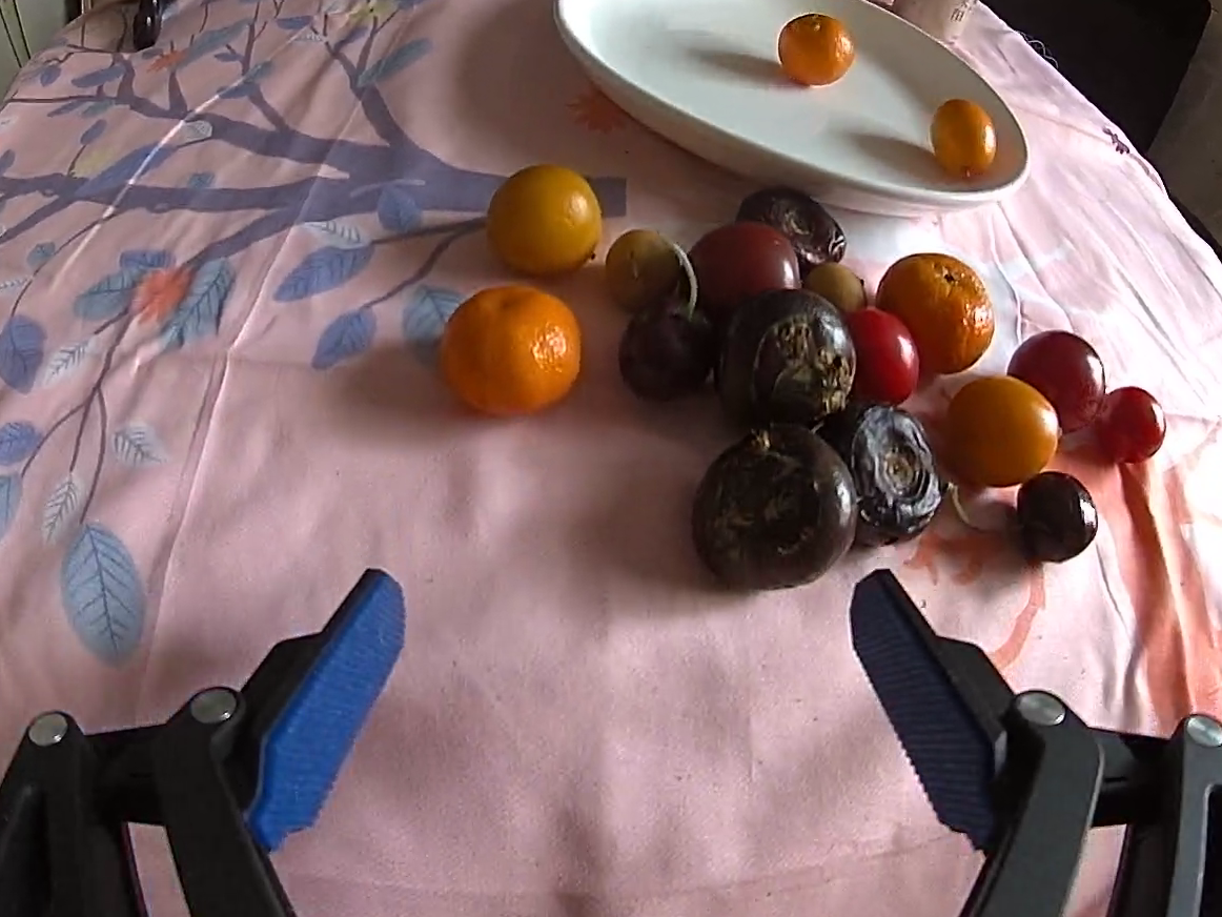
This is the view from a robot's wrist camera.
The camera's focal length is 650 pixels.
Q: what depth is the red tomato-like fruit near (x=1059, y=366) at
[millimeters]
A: Roughly 188 millimeters.
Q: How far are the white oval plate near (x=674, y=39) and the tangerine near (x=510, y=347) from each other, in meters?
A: Looks like 0.253 meters.
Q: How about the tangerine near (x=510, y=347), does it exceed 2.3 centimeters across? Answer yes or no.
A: Yes.
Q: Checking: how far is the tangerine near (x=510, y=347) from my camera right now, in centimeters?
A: That's 16.0 centimeters.
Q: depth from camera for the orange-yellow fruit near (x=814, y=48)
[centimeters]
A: Roughly 29.7 centimeters from the viewpoint.
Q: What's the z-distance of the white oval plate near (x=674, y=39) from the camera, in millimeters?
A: Looks like 320 millimeters.
